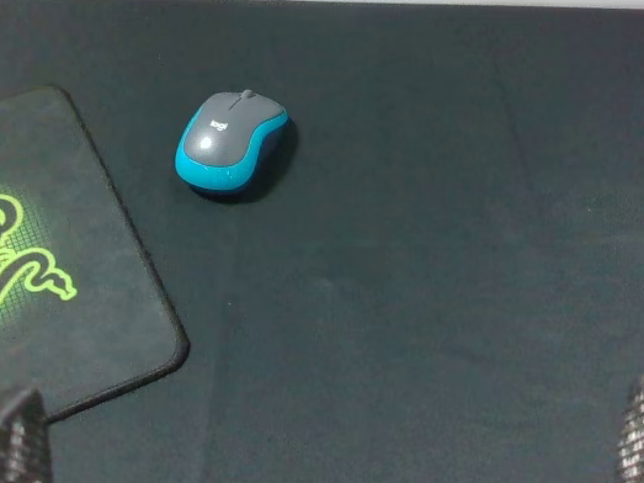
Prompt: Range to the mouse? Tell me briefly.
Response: Maybe 48.9 cm.

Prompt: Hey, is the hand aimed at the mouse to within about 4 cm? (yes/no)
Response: No.

